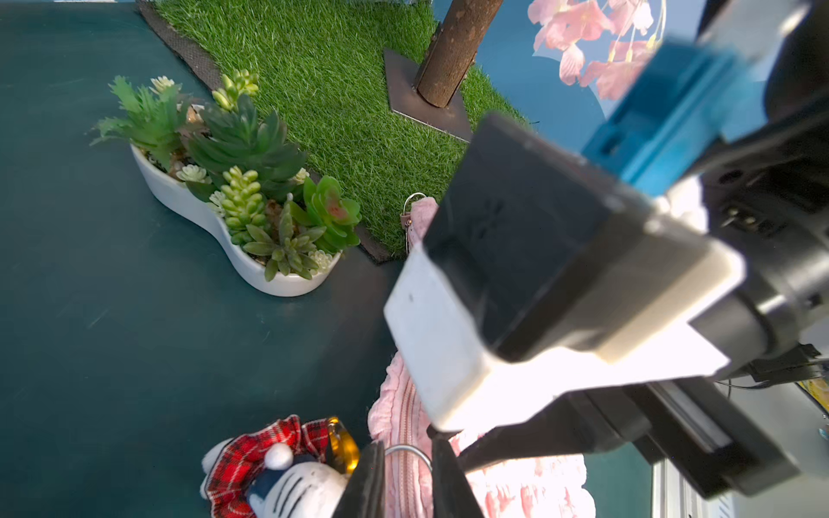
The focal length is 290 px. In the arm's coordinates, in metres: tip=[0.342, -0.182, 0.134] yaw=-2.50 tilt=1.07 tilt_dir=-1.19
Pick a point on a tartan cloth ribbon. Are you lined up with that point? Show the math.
Tartan cloth ribbon: at (240, 462)
Going straight down, the gripper lands at: (349, 451)
Offset right in the image ≈ -0.051 m
Offset up in the image ≈ -0.005 m
Image right, in the arm's axes = (cos(yaw), sin(yaw)) = (cos(-2.50), sin(-2.50)) = (-0.801, -0.598)
Image up, in the arm's axes = (-sin(yaw), cos(yaw)) = (0.598, -0.801)
Move = offset right × image right + offset up × image up = -0.051 × (-0.801, -0.598) + (-0.005) × (0.598, -0.801) = (0.038, 0.035) m
New position = tip + move = (0.342, -0.182) + (0.038, 0.035) = (0.380, -0.147) m
Length of the move = √(0.038² + 0.035²) = 0.052 m
Lined up (within 0.02 m)? 0.052 ≥ 0.02, so no
